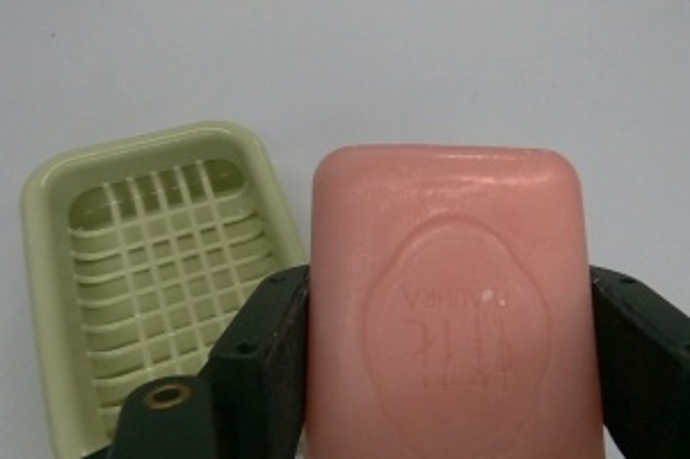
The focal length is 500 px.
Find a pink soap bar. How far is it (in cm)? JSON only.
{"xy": [455, 451], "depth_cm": 7.7}
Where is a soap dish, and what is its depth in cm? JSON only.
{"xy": [158, 227], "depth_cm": 18.7}
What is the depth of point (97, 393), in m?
0.15
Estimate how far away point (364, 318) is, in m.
0.08
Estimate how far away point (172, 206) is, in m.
0.19
